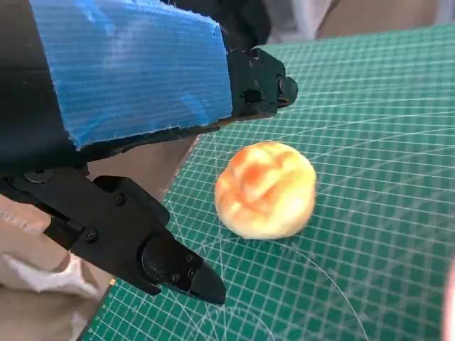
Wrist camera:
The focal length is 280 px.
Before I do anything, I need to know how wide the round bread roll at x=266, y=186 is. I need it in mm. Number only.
74
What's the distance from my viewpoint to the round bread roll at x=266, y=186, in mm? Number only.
189
